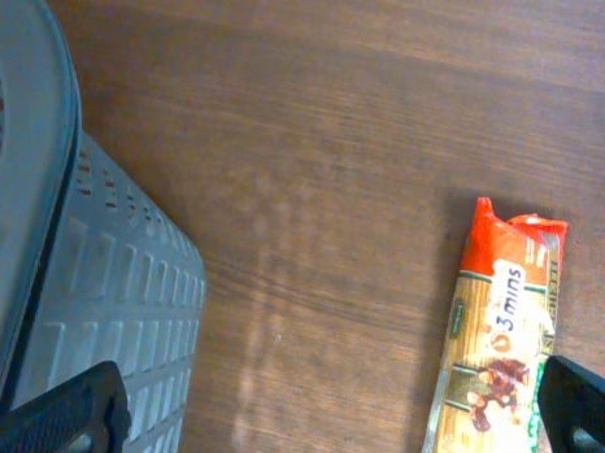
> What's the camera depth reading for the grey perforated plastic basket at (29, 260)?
0.116 m
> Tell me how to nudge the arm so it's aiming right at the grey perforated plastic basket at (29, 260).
left by 0.085 m / up by 0.015 m
